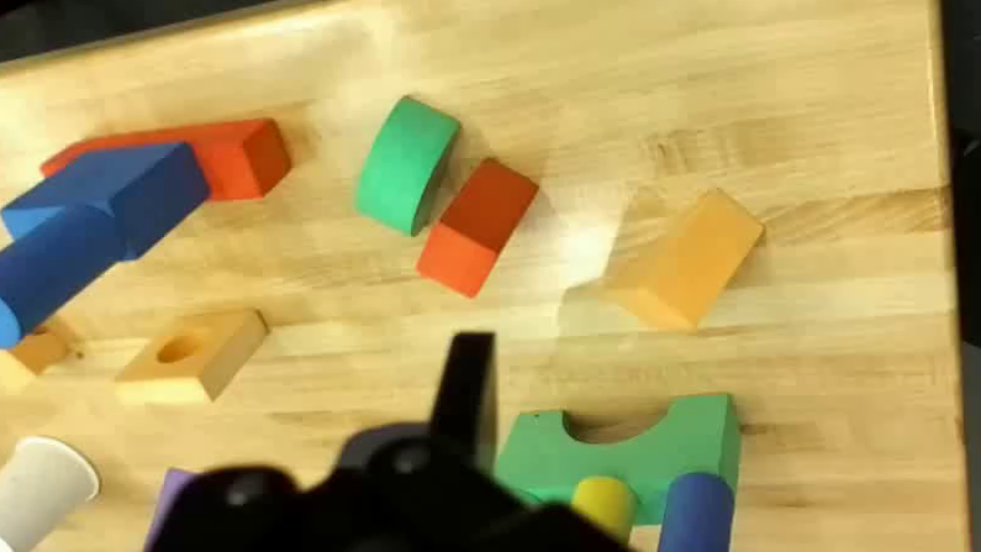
What's the green block at 406,159's width? A rough figure will do. Don't use digits.
Four centimetres
Judging by the image, how wide do you think the red block at 465,243 is? A rough figure will do. Don't use digits.
Four centimetres
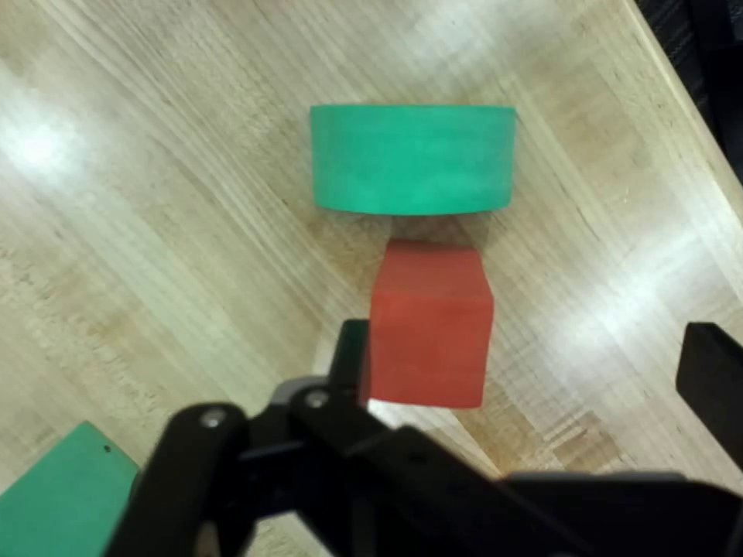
What's the green half-round block at 405,159's width? A rough figure will do. Don't use digits.
Four centimetres
